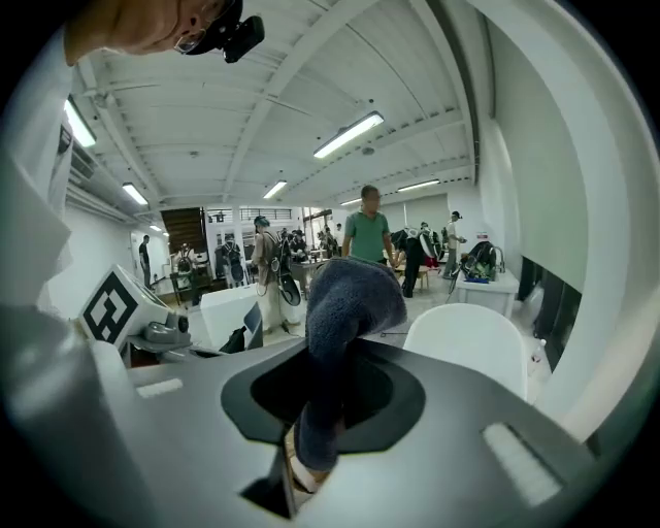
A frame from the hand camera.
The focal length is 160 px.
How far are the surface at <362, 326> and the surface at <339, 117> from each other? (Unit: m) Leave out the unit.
2.64
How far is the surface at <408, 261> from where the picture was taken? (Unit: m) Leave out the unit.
2.67
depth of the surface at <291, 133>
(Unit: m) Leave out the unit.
1.99
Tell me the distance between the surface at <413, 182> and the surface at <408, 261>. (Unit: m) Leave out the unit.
2.71
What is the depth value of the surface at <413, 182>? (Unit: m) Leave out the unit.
3.86
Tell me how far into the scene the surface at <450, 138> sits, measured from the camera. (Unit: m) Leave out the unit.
2.02
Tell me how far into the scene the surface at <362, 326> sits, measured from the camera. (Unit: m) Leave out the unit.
0.08
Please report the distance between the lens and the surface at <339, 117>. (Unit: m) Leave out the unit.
1.73
